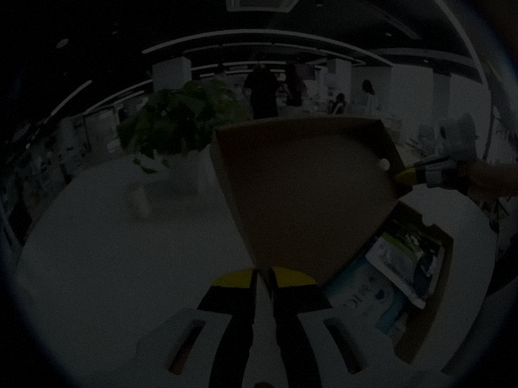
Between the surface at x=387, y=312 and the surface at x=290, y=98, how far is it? Around 3.012 meters
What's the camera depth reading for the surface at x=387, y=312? Around 0.133 meters
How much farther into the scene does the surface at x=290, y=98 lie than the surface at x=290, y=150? Around 2.388 meters
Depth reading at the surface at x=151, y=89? Around 3.875 meters
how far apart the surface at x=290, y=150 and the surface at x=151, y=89 Around 6.184 meters
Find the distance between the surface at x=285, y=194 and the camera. Around 0.164 meters
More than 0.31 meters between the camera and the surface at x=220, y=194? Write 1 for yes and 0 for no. 1
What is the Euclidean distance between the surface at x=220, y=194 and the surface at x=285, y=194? Around 0.311 meters
